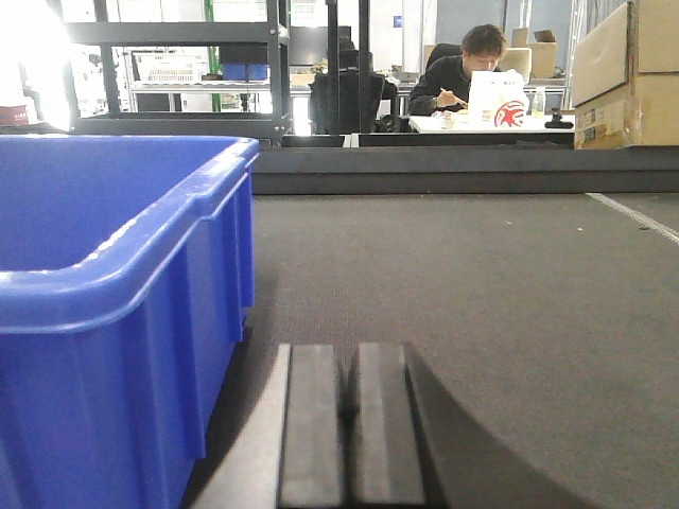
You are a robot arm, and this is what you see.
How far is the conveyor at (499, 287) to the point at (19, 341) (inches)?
19.2in.
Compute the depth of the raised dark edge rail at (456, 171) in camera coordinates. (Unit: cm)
95.1cm.
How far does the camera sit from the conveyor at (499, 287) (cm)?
57.9cm.
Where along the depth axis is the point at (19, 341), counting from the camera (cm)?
18.7cm.
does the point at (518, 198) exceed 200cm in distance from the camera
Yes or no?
No.
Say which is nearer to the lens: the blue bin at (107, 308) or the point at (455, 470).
The point at (455, 470).
